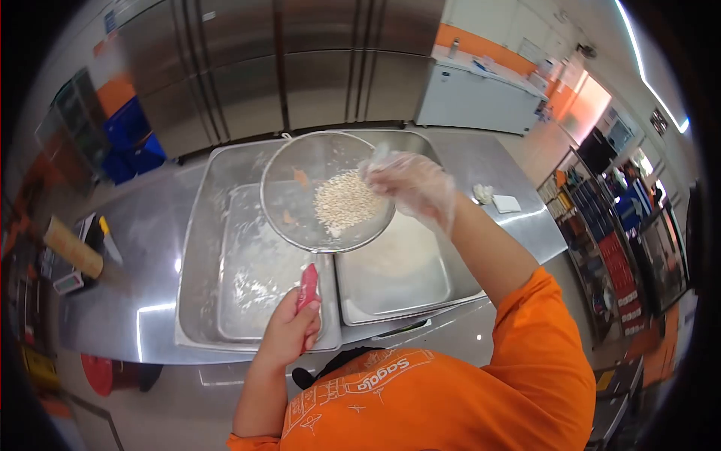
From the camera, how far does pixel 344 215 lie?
0.396 meters

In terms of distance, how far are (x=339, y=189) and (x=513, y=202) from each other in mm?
734

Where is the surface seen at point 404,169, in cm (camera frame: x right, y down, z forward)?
(6.6, -8.3, 27.8)

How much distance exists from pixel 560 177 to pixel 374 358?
2.391 m

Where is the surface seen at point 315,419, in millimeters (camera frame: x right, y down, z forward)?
(-44, 218, 207)

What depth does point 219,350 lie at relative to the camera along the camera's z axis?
1.014 ft

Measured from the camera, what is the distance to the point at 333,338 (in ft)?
1.182

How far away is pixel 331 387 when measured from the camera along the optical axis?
0.265 meters

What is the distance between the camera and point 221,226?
572 mm

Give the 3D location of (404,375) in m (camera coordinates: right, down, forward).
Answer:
(0.064, 0.171, 0.240)

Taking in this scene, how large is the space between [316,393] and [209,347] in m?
0.211

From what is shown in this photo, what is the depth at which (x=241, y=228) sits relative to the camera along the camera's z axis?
59.8 centimetres

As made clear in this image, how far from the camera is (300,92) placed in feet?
5.020

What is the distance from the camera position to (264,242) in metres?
0.587

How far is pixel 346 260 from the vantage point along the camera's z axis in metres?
0.576

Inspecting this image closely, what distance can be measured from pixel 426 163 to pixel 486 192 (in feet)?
1.964

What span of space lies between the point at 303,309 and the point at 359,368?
198mm
